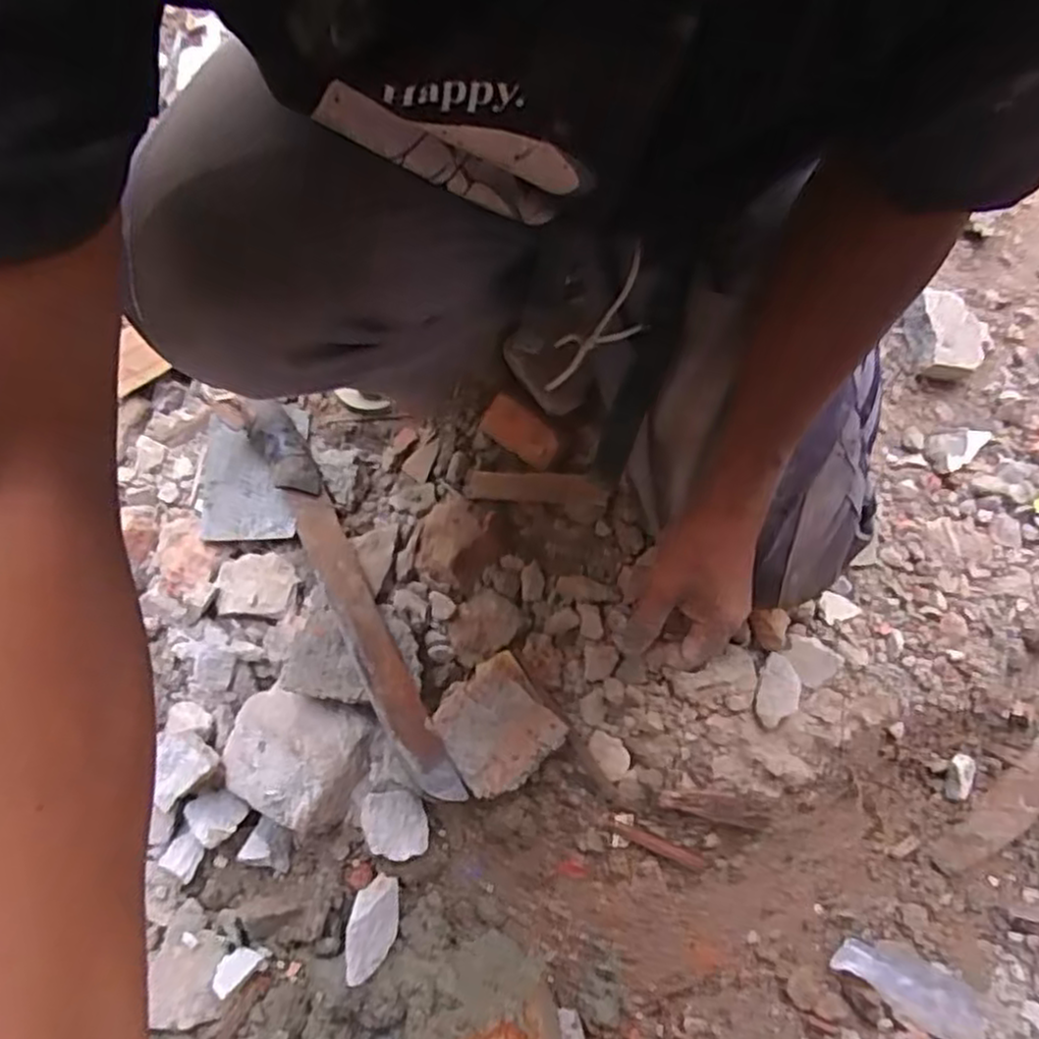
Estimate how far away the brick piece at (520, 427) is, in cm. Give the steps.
Opposite edges: (487, 407), (557, 455)
Real size: about 7.8 cm
Apparent size = sqrt((557 - 487)^2 + (455 - 407)^2) = 85 px
Focal length: about 740 px
Depth = focal length * real size / apparent size = 740 * 7.8 / 85 = 67.9 cm
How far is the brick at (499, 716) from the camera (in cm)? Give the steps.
Opposite edges: (452, 684), (527, 781)
Real size: about 10.1 cm
Apparent size = sqrt((527 - 452)^2 + (781 - 684)^2) = 123 px
Depth = focal length * real size / apparent size = 740 * 10.1 / 123 = 60.8 cm
